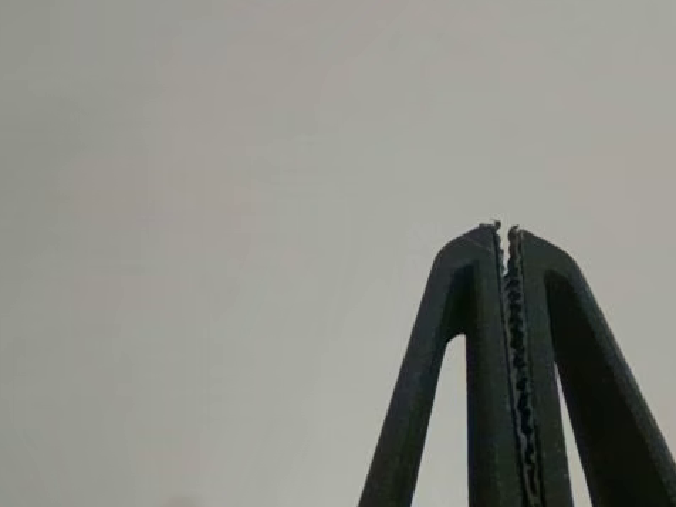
Give me the depth of point [587, 70]. -> 31.3 centimetres
I want to know how far point [117, 443] is from the camera. -> 49.2 centimetres
Taking 74 centimetres as the threshold, is point [137, 137] beyond it from the camera? Yes or no? -> no
please estimate depth for point [573, 46] -> 30.7 centimetres
Looking at this photo, what's the depth of point [291, 352]? -> 43.3 centimetres
How distant is point [137, 137] from point [291, 352]? -> 13.6 centimetres
Do you think point [155, 502] or point [108, 47] is closer to the camera? -> point [108, 47]
